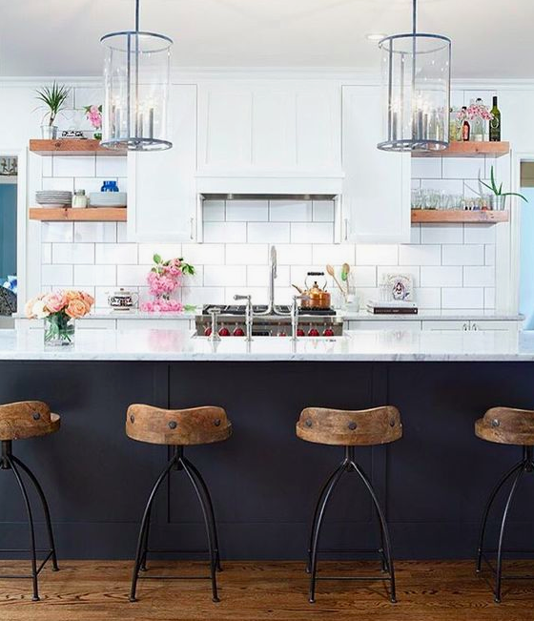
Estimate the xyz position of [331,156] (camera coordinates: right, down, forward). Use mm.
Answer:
(450, -1073, 5949)

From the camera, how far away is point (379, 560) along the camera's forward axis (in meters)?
3.74

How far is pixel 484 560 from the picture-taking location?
3.74 m

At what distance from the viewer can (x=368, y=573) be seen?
142 inches

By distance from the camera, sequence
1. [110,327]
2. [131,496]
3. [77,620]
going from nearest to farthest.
[77,620]
[131,496]
[110,327]

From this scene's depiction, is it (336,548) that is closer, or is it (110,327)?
(336,548)

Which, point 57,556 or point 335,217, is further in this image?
point 335,217

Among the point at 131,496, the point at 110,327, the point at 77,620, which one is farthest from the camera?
the point at 110,327

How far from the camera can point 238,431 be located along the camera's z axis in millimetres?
3727

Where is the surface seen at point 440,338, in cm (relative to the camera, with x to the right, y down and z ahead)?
(82, 13, 405)

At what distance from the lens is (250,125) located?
5.95 meters

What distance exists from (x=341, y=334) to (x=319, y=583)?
223cm

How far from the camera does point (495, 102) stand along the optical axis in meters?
6.15

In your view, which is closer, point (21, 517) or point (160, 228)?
point (21, 517)

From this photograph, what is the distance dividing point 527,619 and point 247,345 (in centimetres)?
156

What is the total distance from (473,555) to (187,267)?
3225 mm

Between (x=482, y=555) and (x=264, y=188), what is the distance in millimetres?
3058

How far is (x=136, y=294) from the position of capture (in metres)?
6.32

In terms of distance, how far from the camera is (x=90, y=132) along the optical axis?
6289 millimetres

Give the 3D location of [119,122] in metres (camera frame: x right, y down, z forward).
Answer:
(-0.61, -0.78, 3.53)

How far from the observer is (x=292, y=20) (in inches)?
190

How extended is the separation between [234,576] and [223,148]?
10.8ft

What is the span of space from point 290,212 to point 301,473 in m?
2.96
